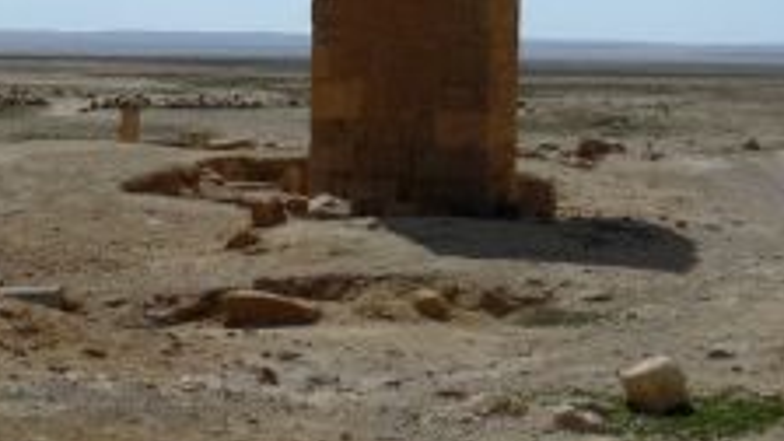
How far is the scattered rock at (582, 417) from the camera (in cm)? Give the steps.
Opposite edges: (552, 417), (606, 425)
Actual span: about 21.8 cm
Apparent span = sqrt((606 - 552)^2 + (425 - 417)^2) = 55 px
Focal length: about 2050 px
Distance = focal length * actual span / apparent span = 2050 * 21.8 / 55 = 812.5 cm
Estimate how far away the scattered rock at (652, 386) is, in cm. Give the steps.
Opposite edges: (621, 386), (689, 386)
Actual span: about 28.7 cm
Apparent span = 689 - 621 = 68 px
Distance = focal length * actual span / apparent span = 2050 * 28.7 / 68 = 865.2 cm
